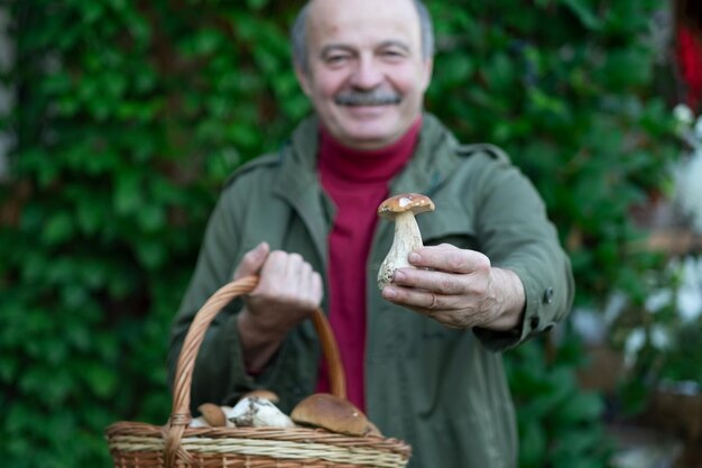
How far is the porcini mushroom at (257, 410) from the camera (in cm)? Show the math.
Endpoints: (226, 417), (291, 419)
Actual size: about 6.2 cm
Apparent size = sqrt((291 - 226)^2 + (419 - 417)^2) = 65 px
Focal length: about 1770 px
Distance = focal length * actual size / apparent size = 1770 * 6.2 / 65 = 168.8 cm
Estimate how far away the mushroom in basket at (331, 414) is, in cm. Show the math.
Endpoints: (294, 407), (372, 427)
Actual size: about 7.7 cm
Apparent size = sqrt((372 - 294)^2 + (427 - 407)^2) = 81 px
Distance = focal length * actual size / apparent size = 1770 * 7.7 / 81 = 168.3 cm
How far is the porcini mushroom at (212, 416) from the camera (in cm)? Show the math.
Endpoints: (201, 415), (225, 415)
Actual size: about 2.3 cm
Apparent size = 225 - 201 = 24 px
Distance = focal length * actual size / apparent size = 1770 * 2.3 / 24 = 169.6 cm
